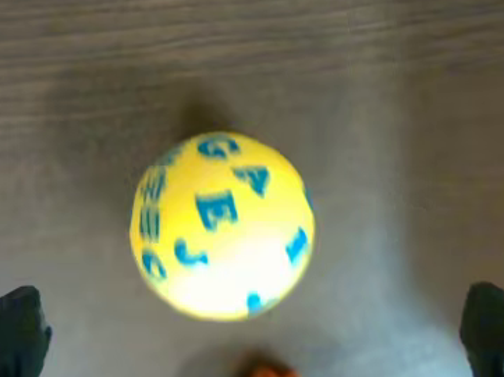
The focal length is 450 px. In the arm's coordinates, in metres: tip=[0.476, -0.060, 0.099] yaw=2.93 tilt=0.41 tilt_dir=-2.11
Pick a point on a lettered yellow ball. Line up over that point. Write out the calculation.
Lettered yellow ball: at (222, 219)
Where the gripper would land: (236, 251)
Gap right in the picture: about -0.005 m
Gap up in the picture: about 0.010 m
Picture right, in the arm's axes = (cos(yaw), sin(yaw)) = (cos(2.93), sin(2.93)) = (-0.978, 0.210)
Picture up, in the arm's axes = (-sin(yaw), cos(yaw)) = (-0.210, -0.978)
Move = gap right * picture right + gap up * picture up = -0.005 * (-0.978, 0.210) + 0.010 * (-0.210, -0.978) = (0.003, -0.011) m
Goal = tip + move = (0.476, -0.060) + (0.003, -0.011) = (0.479, -0.071) m
Length of the move = sqrt(0.003^2 + (-0.011)^2) = 0.011 m
Lined up to begin with (within 0.02 m)? 0.011 < 0.02, so yes
